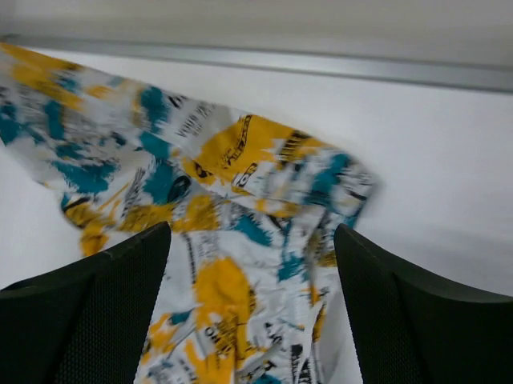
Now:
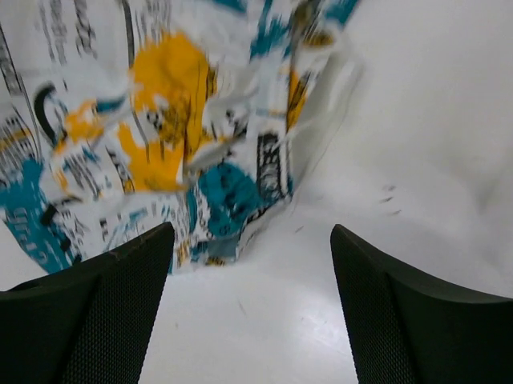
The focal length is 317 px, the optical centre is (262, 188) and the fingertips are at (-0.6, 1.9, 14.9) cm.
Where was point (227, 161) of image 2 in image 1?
[268, 373]
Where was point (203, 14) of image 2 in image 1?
[241, 244]
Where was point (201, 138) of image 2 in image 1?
[247, 348]
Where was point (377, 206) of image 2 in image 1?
out of view
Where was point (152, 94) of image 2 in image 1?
[209, 311]
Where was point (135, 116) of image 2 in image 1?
[198, 331]
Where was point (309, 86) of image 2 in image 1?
[327, 302]
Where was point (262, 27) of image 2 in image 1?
[284, 257]
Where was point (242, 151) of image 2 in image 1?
[279, 361]
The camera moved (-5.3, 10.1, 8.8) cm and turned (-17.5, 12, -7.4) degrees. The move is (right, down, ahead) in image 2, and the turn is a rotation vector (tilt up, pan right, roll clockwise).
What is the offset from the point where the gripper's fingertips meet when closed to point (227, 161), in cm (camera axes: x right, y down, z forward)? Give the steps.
Match in image 1: (268, 373)
Lens distortion: small
Without the rotation = (268, 373) rotated by (17.5, -12, 7.4) degrees = (188, 258)
Disparity in y = 258 - 161 = 97 px
Pixels from centre = 258 - 188 = 70 px
Depth = (focal length × move down - pixels from centre × move ahead) / disparity = (317 × 10.1 - 70 × 8.8) / 97 = (3201.7 - 616) / 97 = 2585.7 / 97 = 26.7 cm
Right of the camera = (x - centre x) × depth / focal length = (227 - 262) × 26.7 / 317 = -2.9 cm
Down from the camera = (y - centre y) × depth / focal length = (161 - 188) × 26.7 / 317 = -2.3 cm
From the fingertips = (right, down, depth) - fingertips = (-2.9, -2.3, 26.7) - (-0.6, 1.9, 14.9) = (-2.3, -4.2, 11.8) cm
If I closed now, would that point be between the fingertips? no
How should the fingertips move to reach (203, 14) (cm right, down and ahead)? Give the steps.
Match in image 1: (241, 244)
Lens distortion: small
Without the rotation = (241, 244) rotated by (17.5, -12, 7.4) degrees = (171, 139)
Disparity in y = 139 - 14 = 125 px
Pixels from centre = 139 - 188 = -49 px
Depth = (focal length × move down - pixels from centre × move ahead) / disparity = (317 × 10.1 - (-49) × 8.8) / 125 = (3201.7 - (-431.2)) / 125 = 3632.9 / 125 = 29.1 cm
Right of the camera ≈ -5.4 cm
Down from the camera ≈ -16.2 cm
From the fingertips = (right, down, depth) - fingertips = (-5.4, -16.2, 29.1) - (-0.6, 1.9, 14.9) = (-4.8, -18.1, 14.2) cm
If I closed now, would that point be between the fingertips? no
